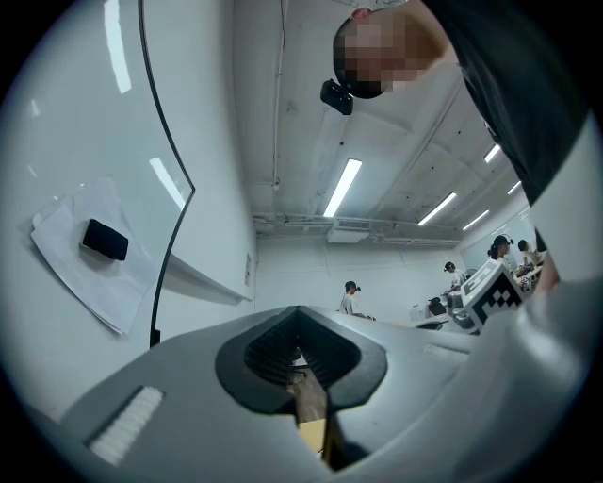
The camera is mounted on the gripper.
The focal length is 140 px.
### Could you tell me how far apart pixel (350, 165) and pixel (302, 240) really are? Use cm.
239.3 centimetres

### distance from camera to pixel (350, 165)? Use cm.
179.9 centimetres

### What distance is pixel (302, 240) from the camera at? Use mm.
3863 millimetres

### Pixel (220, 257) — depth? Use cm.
127.3 centimetres

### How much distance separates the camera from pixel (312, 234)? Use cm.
399.8 centimetres

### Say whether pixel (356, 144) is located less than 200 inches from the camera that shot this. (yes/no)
Yes

